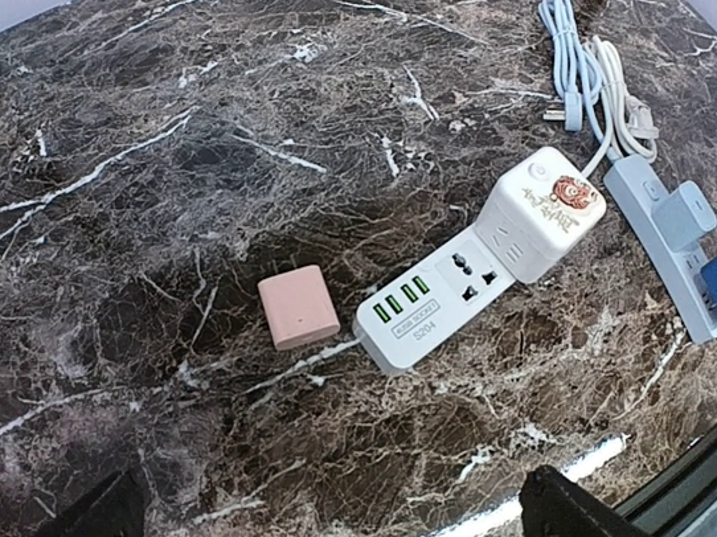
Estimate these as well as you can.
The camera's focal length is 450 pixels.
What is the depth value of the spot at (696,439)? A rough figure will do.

Roughly 28cm.

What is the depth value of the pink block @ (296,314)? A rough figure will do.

Roughly 27cm.

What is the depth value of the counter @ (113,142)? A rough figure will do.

Roughly 34cm.

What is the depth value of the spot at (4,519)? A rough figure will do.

Roughly 22cm.

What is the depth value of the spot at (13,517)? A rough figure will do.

Roughly 22cm.

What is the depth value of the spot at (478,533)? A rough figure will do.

Roughly 25cm.

